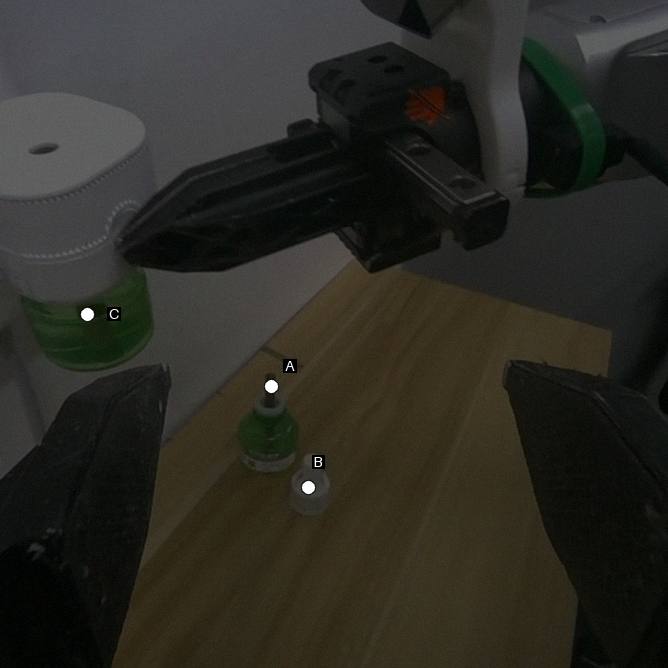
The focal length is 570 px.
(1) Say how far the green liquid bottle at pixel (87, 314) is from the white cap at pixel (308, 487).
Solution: approximately 9.2 in
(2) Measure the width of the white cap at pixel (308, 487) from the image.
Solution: approximately 1.0 in
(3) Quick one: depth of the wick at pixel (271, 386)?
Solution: approximately 14.8 in
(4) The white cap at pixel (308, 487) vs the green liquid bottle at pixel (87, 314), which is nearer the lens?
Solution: the green liquid bottle
